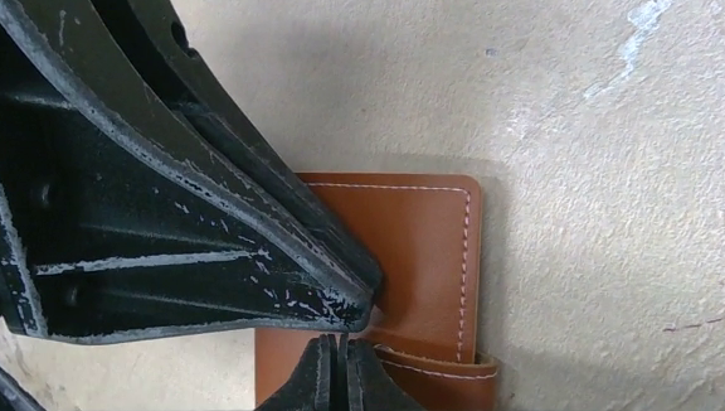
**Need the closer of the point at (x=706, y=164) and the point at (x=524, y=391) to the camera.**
The point at (x=706, y=164).

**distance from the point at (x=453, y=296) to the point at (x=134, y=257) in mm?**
Around 80 mm.

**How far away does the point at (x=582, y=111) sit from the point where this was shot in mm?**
Around 132 mm.

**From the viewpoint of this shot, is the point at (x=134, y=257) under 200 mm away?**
Yes.

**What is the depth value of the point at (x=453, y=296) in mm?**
Around 144 mm.

